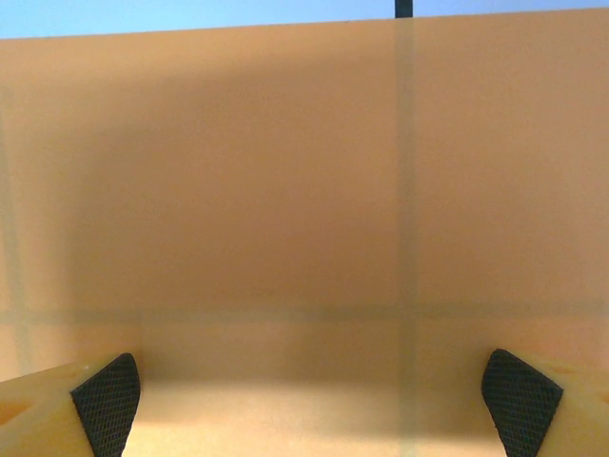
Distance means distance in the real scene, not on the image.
Operator: Give an estimate of the distance between point (x=217, y=123) and point (x=214, y=103). A rough figure will do. Use a full sentence.
Robot: The distance of point (x=217, y=123) from point (x=214, y=103) is about 5 millimetres.
Operator: Give an estimate of the distance between point (x=302, y=177) and point (x=589, y=322). A rough figure will do. Use a full sentence.
Robot: The distance of point (x=302, y=177) from point (x=589, y=322) is about 78 millimetres.
Operator: Give an estimate of the distance between point (x=215, y=216) and point (x=177, y=21). A rough figure will do. Use a full sentence.
Robot: The distance of point (x=215, y=216) from point (x=177, y=21) is about 46 millimetres.
Operator: distance from camera to point (x=302, y=177)? A rough figure will do. Use a full sentence.
Robot: The depth of point (x=302, y=177) is 89 millimetres.
Operator: I'm checking: point (x=217, y=123) further than 200 millimetres from the camera?
Robot: Nope
Operator: How far is point (x=214, y=103) from me, looking through this camera? A rough figure will do. Use a full sentence.
Robot: Relative to the camera, point (x=214, y=103) sits at a depth of 88 millimetres.
Operator: So how far away from us is point (x=177, y=21) in this picture? A rough figure will do. Use a full sentence.
Robot: Point (x=177, y=21) is at a depth of 87 millimetres.
